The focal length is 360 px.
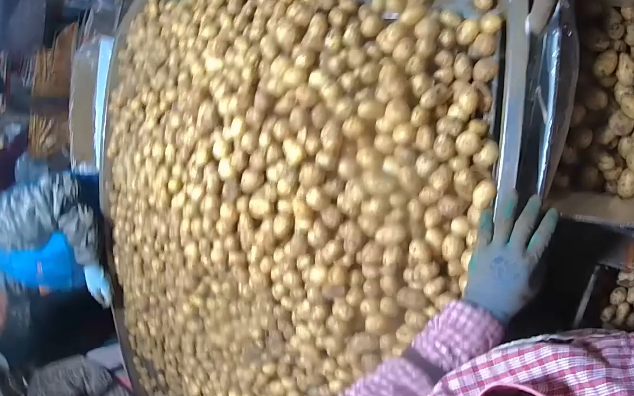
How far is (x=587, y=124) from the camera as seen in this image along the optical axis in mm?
510

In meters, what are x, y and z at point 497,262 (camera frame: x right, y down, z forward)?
(0.225, 0.088, 0.410)

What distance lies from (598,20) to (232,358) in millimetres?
1017

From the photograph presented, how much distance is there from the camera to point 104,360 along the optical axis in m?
1.123

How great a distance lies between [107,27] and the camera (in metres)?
1.209

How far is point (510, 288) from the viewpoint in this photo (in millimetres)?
394

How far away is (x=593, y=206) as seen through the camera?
1.723ft

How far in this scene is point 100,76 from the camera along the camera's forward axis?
2.967ft

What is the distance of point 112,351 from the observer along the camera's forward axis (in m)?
1.155

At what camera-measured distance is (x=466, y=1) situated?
18.66 inches

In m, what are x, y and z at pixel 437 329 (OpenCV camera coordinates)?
(0.146, 0.173, 0.420)

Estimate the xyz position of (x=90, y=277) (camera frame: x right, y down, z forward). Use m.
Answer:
(-0.649, 0.234, 0.842)

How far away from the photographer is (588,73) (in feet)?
1.597
